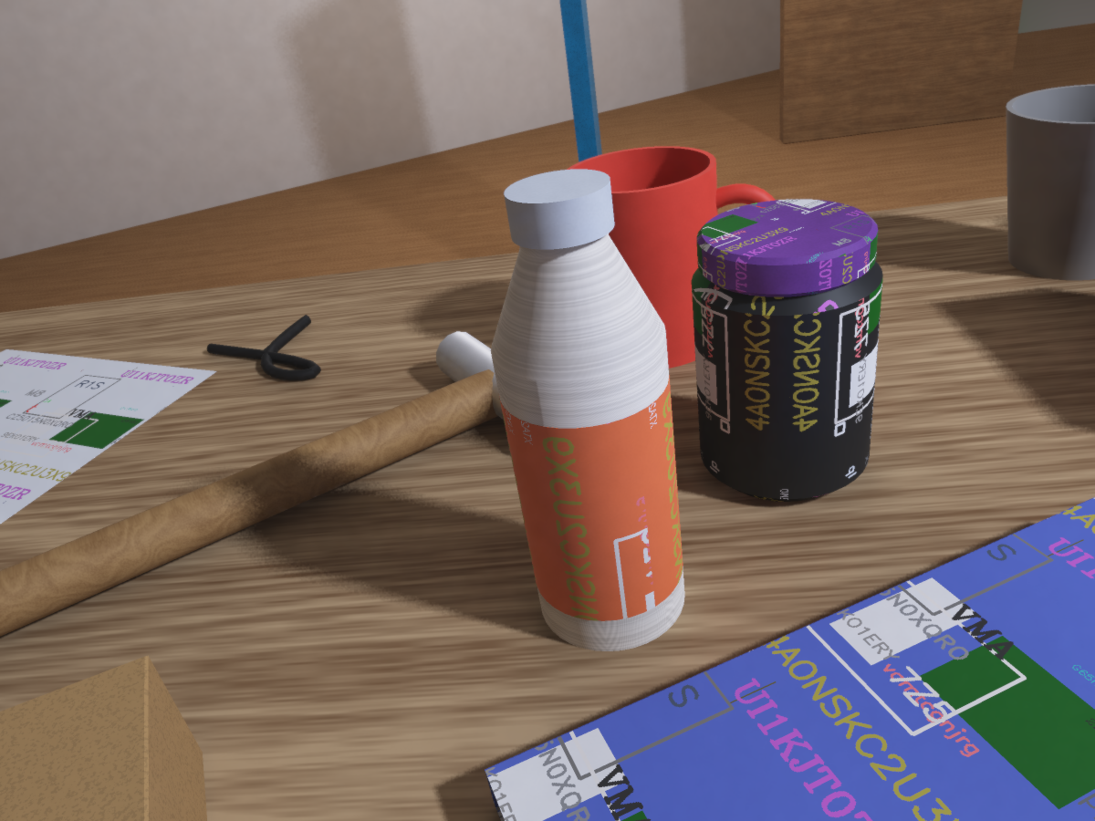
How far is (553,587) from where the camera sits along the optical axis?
0.932 ft

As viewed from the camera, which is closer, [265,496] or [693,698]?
[693,698]

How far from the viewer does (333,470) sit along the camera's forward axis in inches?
15.14

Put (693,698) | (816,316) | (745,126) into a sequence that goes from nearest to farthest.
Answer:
1. (693,698)
2. (816,316)
3. (745,126)

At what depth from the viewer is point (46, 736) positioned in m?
0.23

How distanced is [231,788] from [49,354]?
45.1 centimetres

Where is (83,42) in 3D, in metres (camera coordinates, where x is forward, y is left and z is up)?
(3.146, 1.766, 1.402)

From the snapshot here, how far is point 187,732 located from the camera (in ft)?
0.87

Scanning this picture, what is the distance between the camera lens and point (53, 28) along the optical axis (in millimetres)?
3092

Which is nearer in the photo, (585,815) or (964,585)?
(585,815)

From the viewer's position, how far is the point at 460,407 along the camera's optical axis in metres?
0.41

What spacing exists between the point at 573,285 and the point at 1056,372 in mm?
292

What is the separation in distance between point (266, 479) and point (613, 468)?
0.630ft

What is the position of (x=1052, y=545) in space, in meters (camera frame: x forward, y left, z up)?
(0.279, -0.171, -0.045)

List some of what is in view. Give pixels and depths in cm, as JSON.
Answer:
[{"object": "bottle", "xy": [589, 419], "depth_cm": 24.0}]

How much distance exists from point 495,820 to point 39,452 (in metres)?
0.37

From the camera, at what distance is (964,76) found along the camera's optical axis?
301.9 cm

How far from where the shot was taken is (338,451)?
386 millimetres
